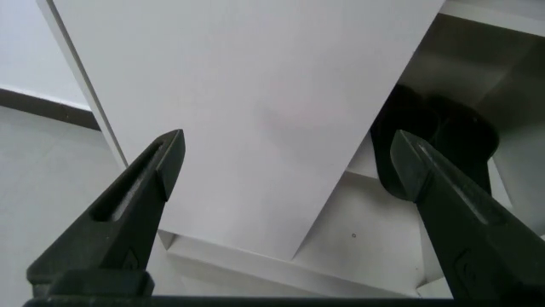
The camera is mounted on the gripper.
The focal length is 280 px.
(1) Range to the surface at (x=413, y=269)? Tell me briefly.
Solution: Roughly 45.1 cm.
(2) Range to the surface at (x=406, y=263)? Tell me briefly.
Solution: Roughly 45.2 cm.
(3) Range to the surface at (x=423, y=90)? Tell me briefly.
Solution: Roughly 38.6 cm.
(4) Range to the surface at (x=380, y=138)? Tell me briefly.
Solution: Roughly 33.5 cm.
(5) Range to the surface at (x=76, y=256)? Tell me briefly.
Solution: Roughly 6.3 cm.
